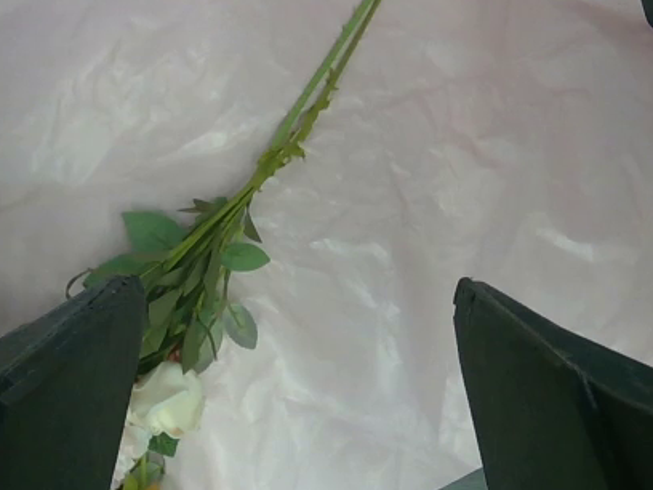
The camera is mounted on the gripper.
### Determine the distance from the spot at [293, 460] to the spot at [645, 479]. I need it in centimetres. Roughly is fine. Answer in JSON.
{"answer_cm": 36}

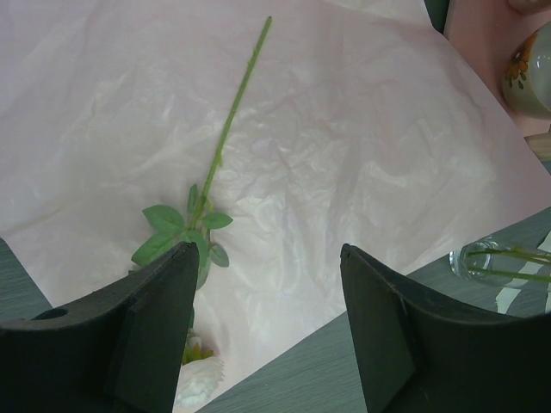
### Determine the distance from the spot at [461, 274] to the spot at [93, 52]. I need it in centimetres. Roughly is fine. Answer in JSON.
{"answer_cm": 52}

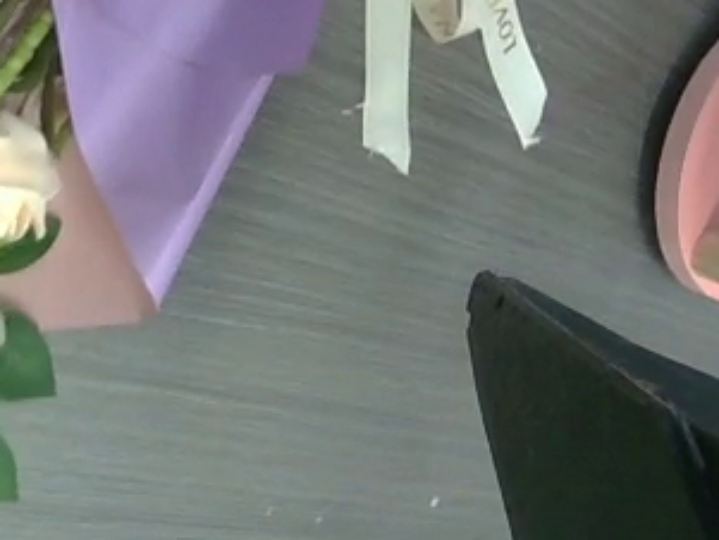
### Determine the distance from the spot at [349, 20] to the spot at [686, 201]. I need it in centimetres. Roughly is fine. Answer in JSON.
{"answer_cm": 25}

